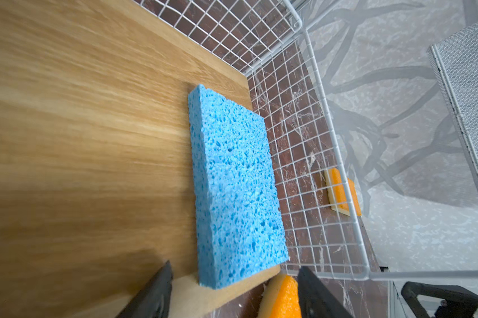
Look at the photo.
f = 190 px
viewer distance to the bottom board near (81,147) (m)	0.088
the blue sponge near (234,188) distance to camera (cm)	13.0
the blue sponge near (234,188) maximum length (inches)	4.8
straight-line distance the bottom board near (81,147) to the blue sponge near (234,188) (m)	0.085
